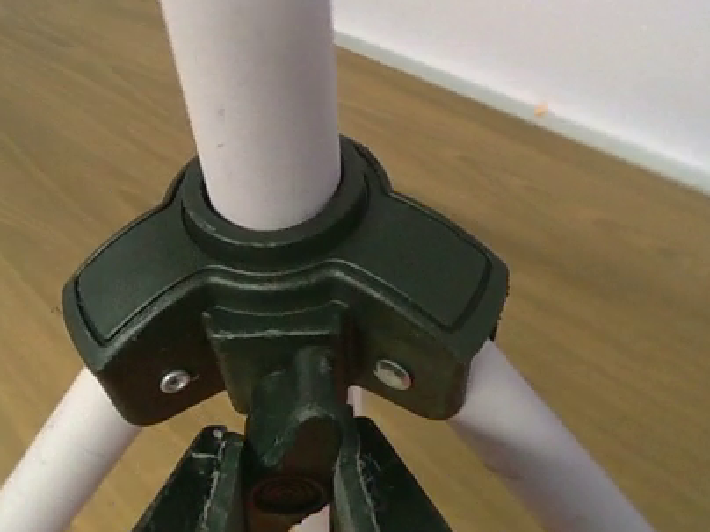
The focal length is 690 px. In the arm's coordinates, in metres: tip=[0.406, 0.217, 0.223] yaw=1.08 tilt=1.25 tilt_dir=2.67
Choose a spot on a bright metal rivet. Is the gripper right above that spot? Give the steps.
Bright metal rivet: pixel (392, 374)
Where the gripper would land: (287, 460)
Offset right in the picture ≈ 0.015 m
Offset up in the picture ≈ 0.009 m
Picture right, in the arm's axes = (cos(yaw), sin(yaw)) = (cos(1.08), sin(1.08)) = (0.471, 0.882)
Picture up, in the arm's axes = (-sin(yaw), cos(yaw)) = (-0.882, 0.471)
Move = offset right · picture right + offset up · picture up = 0.015 · (0.471, 0.882) + 0.009 · (-0.882, 0.471) = (-0.001, 0.017) m
Target = tip + move = (0.406, 0.217) + (-0.001, 0.017) = (0.405, 0.234) m
Length of the move = √((-0.001)² + 0.017²) = 0.017 m
Lined up (within 0.02 m)? 0.017 < 0.02, so yes
